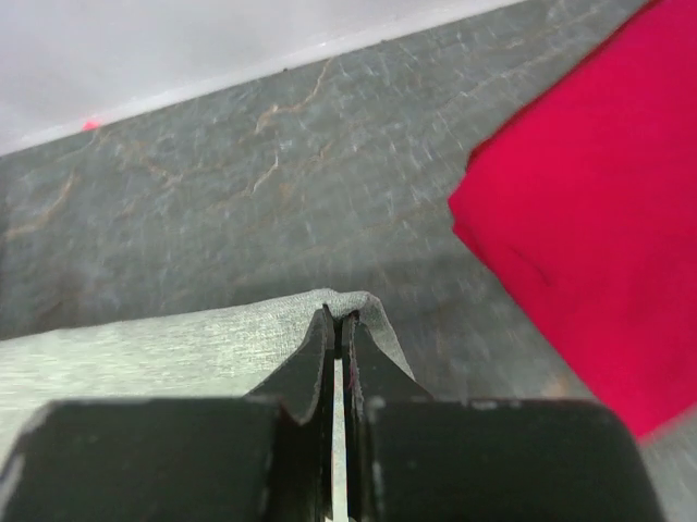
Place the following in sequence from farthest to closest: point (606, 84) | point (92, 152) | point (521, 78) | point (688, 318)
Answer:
point (92, 152), point (521, 78), point (606, 84), point (688, 318)

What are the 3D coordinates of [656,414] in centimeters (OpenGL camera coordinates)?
(19.1, -9.4, -25.9)

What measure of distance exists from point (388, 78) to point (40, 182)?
0.451m

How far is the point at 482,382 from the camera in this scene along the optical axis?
314 millimetres

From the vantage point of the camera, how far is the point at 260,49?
0.431 meters

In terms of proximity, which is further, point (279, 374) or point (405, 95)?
point (405, 95)

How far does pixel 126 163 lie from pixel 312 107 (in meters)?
0.233

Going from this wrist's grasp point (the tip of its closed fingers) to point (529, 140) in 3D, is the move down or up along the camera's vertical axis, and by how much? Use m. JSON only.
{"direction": "up", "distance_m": 0.110}

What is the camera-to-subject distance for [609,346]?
0.893ft

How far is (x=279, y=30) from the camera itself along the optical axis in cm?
40.9

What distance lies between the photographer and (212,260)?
0.418m

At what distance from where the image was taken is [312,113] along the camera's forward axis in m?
0.423

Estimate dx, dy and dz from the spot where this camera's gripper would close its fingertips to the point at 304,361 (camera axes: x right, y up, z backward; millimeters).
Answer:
(-8, -2, 50)

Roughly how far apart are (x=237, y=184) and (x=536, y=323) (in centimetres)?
30.3

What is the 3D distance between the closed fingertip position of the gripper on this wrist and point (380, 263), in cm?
21.6

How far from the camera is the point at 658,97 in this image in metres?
0.290

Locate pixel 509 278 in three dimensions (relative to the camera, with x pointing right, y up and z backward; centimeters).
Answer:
(11.7, -1.2, -30.7)

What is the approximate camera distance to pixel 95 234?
1.572ft

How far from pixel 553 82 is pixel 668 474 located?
0.981 feet

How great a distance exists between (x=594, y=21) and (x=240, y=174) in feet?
1.131

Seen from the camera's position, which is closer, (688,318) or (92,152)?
(688,318)

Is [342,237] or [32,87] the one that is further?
[32,87]

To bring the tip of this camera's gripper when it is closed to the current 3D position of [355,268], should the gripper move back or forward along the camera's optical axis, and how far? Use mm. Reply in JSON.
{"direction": "forward", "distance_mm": 219}

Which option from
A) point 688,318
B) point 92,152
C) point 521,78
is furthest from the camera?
point 92,152

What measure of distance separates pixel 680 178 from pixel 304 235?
284 mm

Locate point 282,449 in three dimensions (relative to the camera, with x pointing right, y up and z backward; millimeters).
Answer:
(-6, -18, -40)

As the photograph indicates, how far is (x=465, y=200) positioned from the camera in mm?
329
